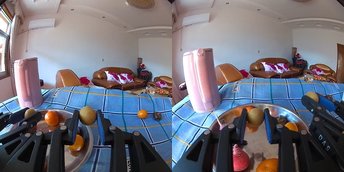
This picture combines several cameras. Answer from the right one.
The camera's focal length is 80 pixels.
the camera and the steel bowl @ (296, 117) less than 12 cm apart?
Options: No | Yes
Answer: No
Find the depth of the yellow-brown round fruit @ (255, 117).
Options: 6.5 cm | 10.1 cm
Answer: 10.1 cm
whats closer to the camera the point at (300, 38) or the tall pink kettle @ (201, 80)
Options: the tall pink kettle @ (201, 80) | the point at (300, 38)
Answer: the tall pink kettle @ (201, 80)
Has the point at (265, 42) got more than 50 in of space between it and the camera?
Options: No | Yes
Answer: Yes
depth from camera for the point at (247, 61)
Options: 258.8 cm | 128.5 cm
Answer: 258.8 cm
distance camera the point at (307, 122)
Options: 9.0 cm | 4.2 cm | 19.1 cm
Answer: 19.1 cm
